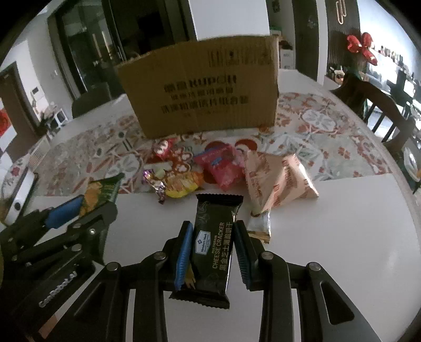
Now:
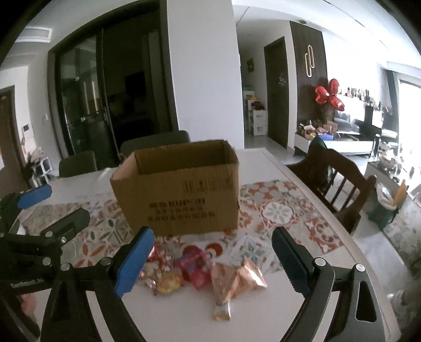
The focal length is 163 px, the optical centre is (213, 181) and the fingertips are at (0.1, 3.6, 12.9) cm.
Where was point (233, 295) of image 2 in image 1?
[276, 200]
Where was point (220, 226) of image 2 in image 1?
[253, 117]
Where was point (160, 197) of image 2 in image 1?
[178, 75]
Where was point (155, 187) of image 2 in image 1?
[174, 62]
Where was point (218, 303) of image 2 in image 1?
[253, 214]
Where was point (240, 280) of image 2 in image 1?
[288, 173]
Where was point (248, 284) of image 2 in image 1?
[299, 184]
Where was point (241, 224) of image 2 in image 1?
[279, 123]
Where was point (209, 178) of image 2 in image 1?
[242, 48]
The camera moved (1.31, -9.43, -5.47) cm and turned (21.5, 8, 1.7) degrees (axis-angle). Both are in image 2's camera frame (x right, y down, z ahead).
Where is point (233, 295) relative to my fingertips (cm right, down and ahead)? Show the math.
Match in image 1: (276, 200)
Lens distortion: too large to triangulate
Depth ≈ 19.0 cm
Right of the camera ≈ 2.9 cm
Down from the camera ≈ 16.4 cm
From the fingertips = (right, down, depth) - fingertips = (2.9, 16.4, 19.0) - (0.1, 3.6, 12.9) = (2.8, 12.8, 6.1) cm
Between the fingers? no
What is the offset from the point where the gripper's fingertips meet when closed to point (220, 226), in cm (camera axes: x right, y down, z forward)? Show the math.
Match in image 1: (253, 117)
Lens distortion: too large to triangulate
Depth ≈ 31.8 cm
Right of the camera ≈ 1.4 cm
Down from the camera ≈ 9.0 cm
From the fingertips = (right, down, depth) - fingertips = (1.4, 9.0, 31.8) - (0.1, 3.6, 12.9) = (1.3, 5.4, 18.9) cm
Between the fingers? no
